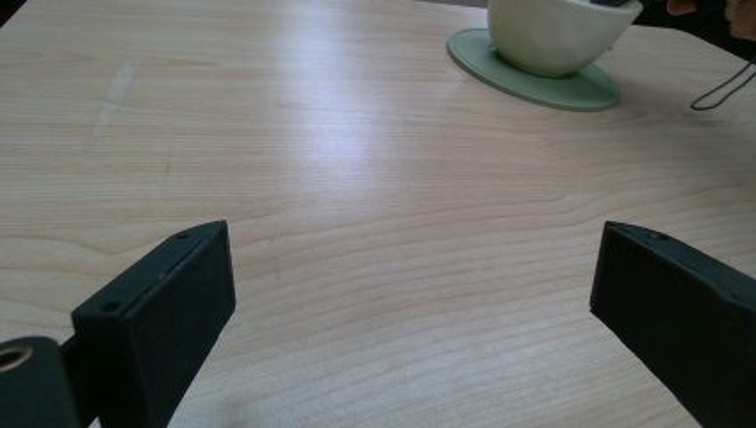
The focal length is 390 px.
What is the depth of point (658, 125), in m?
0.32
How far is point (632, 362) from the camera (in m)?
0.15
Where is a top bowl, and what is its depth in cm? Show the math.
Pixel: (551, 34)
Edges: (491, 38), (617, 38)
Span in pixels = 617 − 491 = 126 px
Physical span ≈ 9.7 cm
Depth = focal length × physical span ÷ span in pixels = 390 × 9.7 ÷ 126 = 30.0 cm
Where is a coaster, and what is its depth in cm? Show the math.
Pixel: (583, 91)
Edges: (448, 46), (618, 101)
Span in pixels = √((618 − 448)² + (101 − 46)²) = 179 px
Physical span ≈ 15.2 cm
Depth = focal length × physical span ÷ span in pixels = 390 × 15.2 ÷ 179 = 33.1 cm
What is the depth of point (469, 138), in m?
0.25
